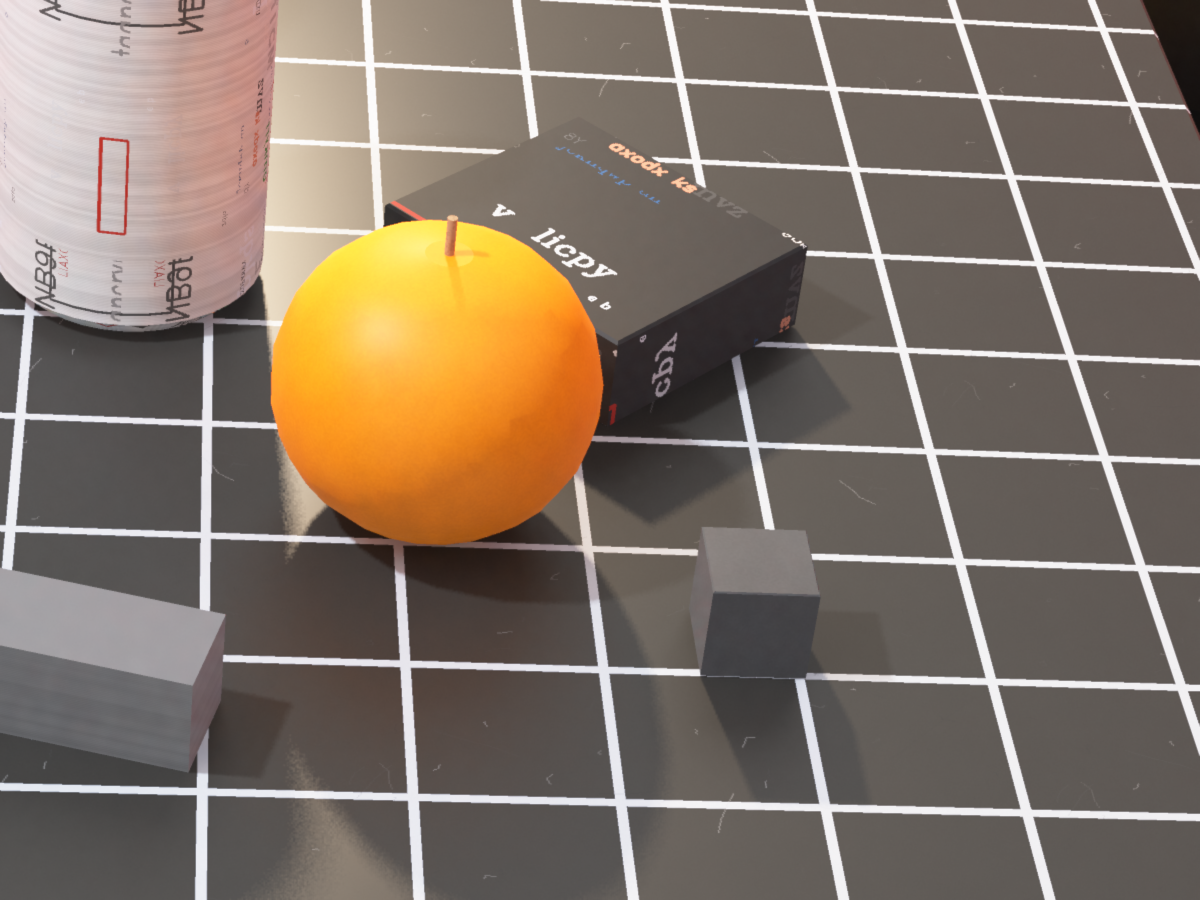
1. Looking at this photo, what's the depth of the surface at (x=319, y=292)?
0.856m
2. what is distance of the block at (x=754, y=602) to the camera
0.842m
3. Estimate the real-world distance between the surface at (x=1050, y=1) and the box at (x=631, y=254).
0.266m
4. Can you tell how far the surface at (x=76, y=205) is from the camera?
0.919m
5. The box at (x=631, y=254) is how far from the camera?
0.954m
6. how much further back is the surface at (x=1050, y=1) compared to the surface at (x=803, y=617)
0.314m
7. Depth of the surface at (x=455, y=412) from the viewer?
0.837m
